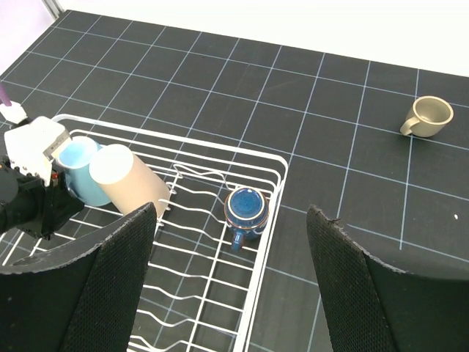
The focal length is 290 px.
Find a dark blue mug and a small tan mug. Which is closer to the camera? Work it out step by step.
Dark blue mug: pixel (245, 207), depth ≈ 39.1 cm
Small tan mug: pixel (427, 116), depth ≈ 54.3 cm
Comparison: 39.1 < 54.3
Closer to the camera: dark blue mug
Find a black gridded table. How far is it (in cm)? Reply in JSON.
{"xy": [220, 73], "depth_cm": 66.4}
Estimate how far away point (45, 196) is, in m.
0.344
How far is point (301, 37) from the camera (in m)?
0.678
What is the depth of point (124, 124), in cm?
60.9
